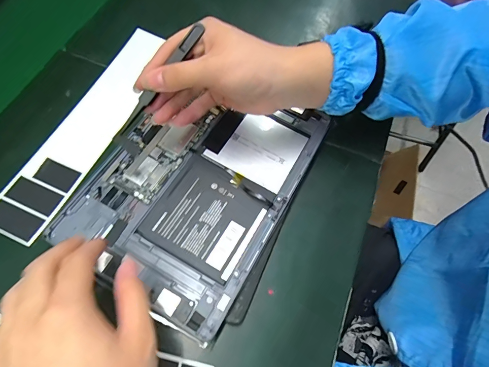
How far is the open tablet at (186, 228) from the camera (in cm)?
32.2
